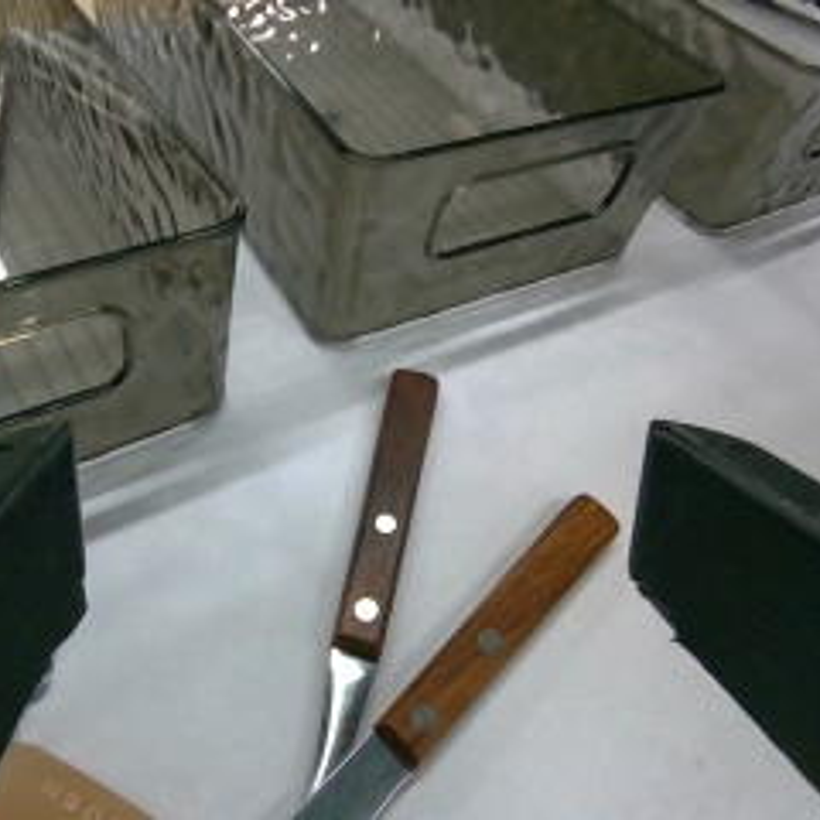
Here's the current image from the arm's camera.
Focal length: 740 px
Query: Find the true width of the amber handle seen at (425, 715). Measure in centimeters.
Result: 1.5 centimeters
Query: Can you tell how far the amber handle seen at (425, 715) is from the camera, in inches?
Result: 7.0 inches
